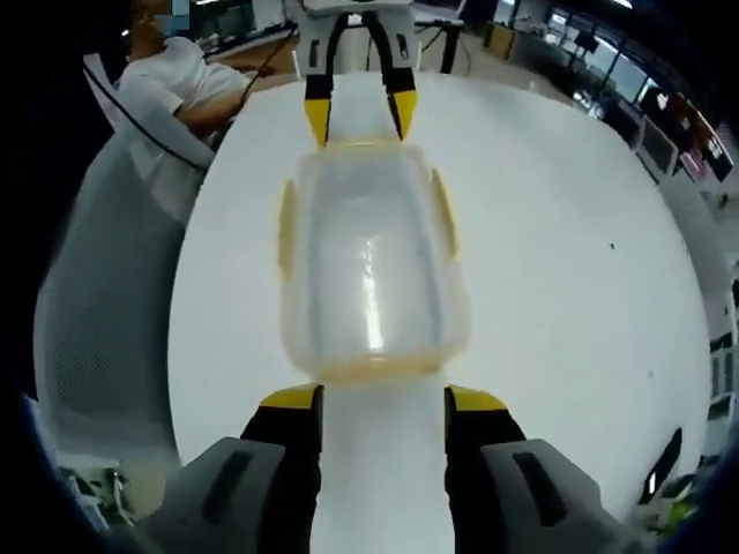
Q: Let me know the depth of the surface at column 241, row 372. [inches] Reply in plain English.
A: The surface at column 241, row 372 lies at roughly 7.2 in from the camera.
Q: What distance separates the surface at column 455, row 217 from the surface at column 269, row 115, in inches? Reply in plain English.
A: The estimated distance from the surface at column 269, row 115 to the surface at column 455, row 217 is 14.5 in.
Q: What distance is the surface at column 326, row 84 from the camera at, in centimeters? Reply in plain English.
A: The camera is separated from the surface at column 326, row 84 by 14.7 cm.
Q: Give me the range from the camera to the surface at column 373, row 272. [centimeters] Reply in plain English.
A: The distance from the camera to the surface at column 373, row 272 is 21.6 cm.
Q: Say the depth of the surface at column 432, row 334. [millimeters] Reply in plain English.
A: The surface at column 432, row 334 sits 195 mm from the camera.
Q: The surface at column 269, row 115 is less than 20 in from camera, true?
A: Yes.
